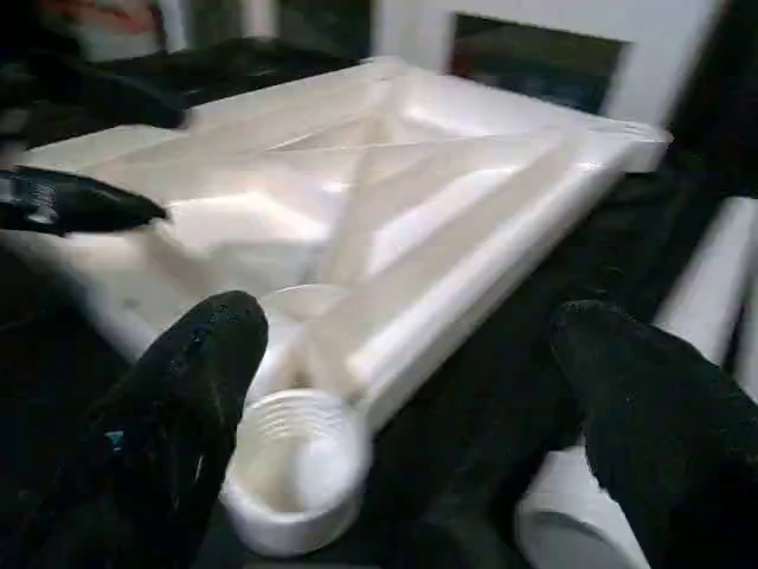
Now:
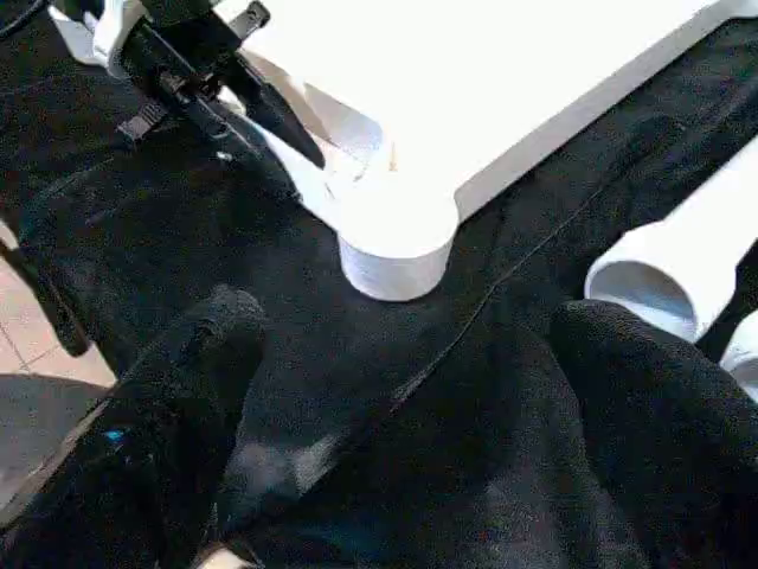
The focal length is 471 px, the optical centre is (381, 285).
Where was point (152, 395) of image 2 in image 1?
on the gripper
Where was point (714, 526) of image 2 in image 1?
on the gripper
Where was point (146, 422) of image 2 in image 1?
on the gripper
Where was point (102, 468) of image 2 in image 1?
on the gripper
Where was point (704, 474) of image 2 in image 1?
on the gripper
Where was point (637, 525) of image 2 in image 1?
on the gripper
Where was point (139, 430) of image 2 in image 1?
on the gripper
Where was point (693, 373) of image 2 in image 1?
on the gripper
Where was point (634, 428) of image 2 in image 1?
on the gripper
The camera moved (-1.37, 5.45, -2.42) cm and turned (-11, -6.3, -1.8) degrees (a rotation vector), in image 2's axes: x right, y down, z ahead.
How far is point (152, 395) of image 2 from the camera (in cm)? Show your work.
In image 1: it moves with the camera, so can't triangulate
Depth by eye ≈ 6.7 cm
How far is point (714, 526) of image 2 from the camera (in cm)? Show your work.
In image 1: it moves with the camera, so can't triangulate
Depth by eye ≈ 6.0 cm
